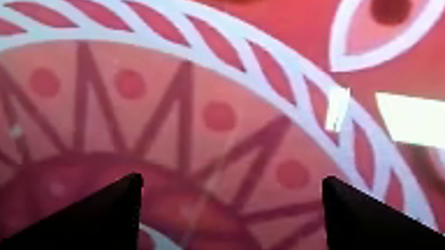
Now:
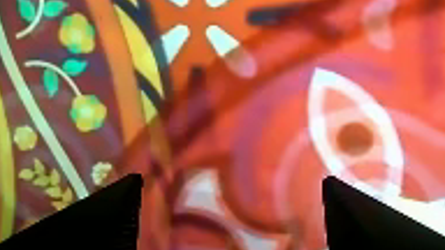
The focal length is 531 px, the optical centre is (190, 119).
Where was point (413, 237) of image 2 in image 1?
on the gripper
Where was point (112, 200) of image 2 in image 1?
on the gripper
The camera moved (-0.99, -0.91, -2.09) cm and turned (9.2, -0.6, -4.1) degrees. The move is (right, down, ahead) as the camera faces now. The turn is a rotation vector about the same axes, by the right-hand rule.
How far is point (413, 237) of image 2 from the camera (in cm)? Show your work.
Match in image 1: it moves with the camera, so can't triangulate
Depth ~ 11.8 cm
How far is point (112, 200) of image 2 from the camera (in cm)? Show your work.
Match in image 1: it moves with the camera, so can't triangulate
Depth ~ 14.0 cm
